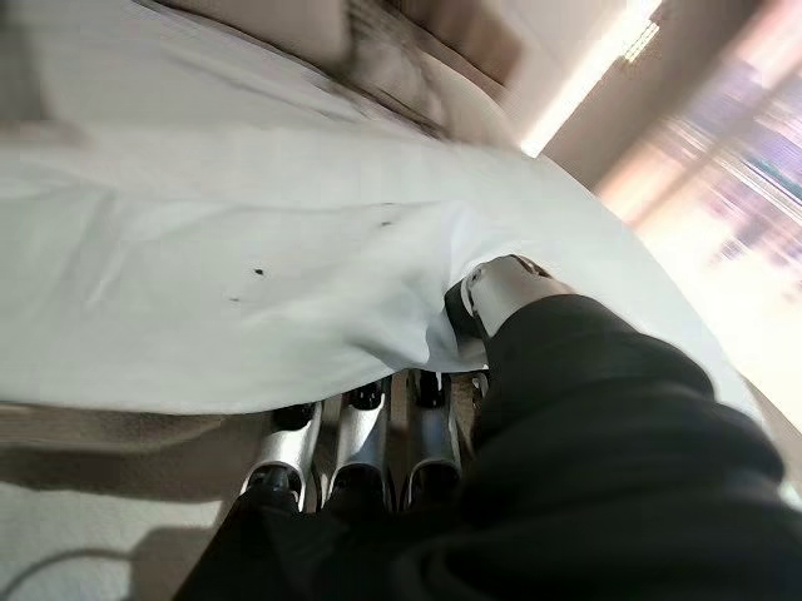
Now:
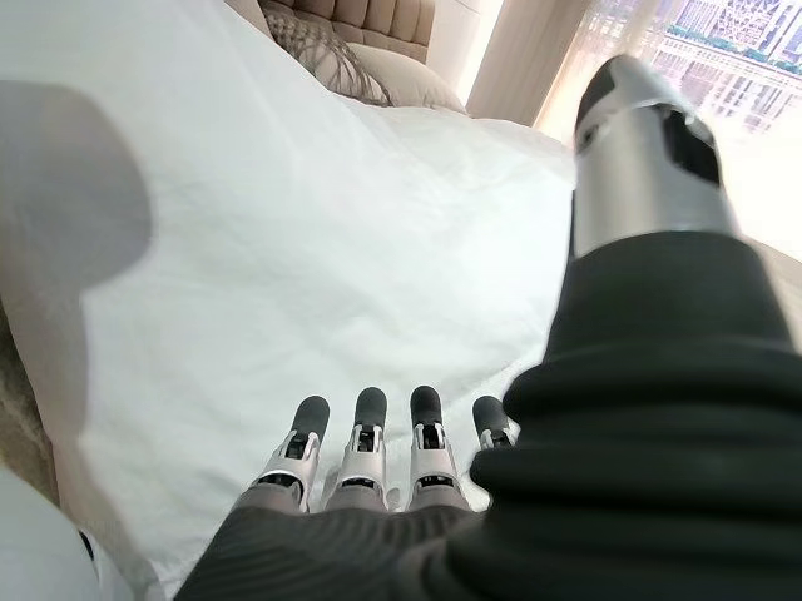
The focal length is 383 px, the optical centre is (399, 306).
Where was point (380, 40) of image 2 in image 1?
[460, 64]
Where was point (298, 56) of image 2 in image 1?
[362, 43]
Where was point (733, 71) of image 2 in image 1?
out of view
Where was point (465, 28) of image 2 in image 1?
[551, 86]
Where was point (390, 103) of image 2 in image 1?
[447, 128]
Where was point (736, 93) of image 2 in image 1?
[801, 246]
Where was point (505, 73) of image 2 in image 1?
[574, 144]
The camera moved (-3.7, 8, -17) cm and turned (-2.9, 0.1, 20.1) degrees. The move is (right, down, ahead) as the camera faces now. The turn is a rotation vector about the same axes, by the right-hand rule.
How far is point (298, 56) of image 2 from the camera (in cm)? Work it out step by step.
In image 1: (362, 43)
Lens distortion: small
Corrected for the turn = (362, 43) rotated by (2.9, -0.1, -20.1) degrees = (265, 44)
Parallax in x = 265 - 298 = -33 px
Pixels from centre = 265 - 399 = -134 px
Depth = (focal length * move right - pixels from centre * move ahead) / parallax = (383 * (-3.7) - (-134) * (-17)) / (-33) = (-1417.1 - 2278) / (-33) = -3695.1 / (-33) = 112.0 cm
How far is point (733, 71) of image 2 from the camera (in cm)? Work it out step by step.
In image 1: out of view, so can't triangulate
Estimated depth: about 208.1 cm
